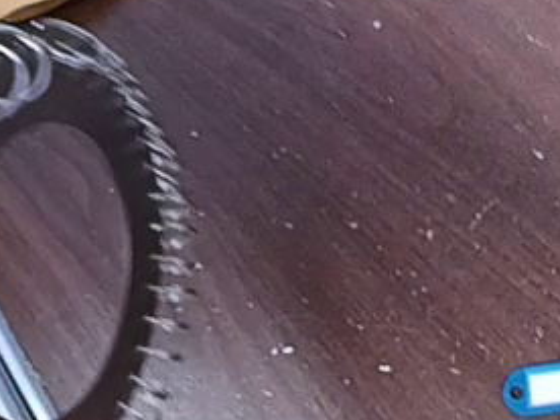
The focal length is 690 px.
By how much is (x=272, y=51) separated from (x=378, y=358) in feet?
0.627

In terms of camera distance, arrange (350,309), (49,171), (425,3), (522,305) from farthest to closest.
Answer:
1. (49,171)
2. (425,3)
3. (350,309)
4. (522,305)

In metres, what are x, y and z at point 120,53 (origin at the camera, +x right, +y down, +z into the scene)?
(-0.104, -0.106, 0.448)

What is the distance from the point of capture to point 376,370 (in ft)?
1.057

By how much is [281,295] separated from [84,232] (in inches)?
5.29

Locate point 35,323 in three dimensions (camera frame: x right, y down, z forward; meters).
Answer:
(-0.147, 0.068, 0.394)

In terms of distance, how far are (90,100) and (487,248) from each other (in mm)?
229

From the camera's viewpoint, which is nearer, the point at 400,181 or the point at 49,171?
the point at 400,181

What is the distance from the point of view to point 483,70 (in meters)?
0.360

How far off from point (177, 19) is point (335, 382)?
257mm

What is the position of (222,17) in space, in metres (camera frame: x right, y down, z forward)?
(-0.034, -0.124, 0.430)

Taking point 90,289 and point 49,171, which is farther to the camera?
point 49,171

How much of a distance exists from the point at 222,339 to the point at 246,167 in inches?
3.83

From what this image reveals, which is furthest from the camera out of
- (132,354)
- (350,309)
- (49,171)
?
(49,171)

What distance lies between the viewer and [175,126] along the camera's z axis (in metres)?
0.411

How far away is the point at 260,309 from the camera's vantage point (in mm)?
352

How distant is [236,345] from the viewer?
0.348m

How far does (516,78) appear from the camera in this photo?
1.155 ft

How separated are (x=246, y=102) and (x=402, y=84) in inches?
3.60

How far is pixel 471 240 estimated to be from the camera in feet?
1.083

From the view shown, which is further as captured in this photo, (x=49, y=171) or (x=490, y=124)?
(x=49, y=171)

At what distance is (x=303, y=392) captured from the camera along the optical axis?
0.329 m

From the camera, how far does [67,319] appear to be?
387mm
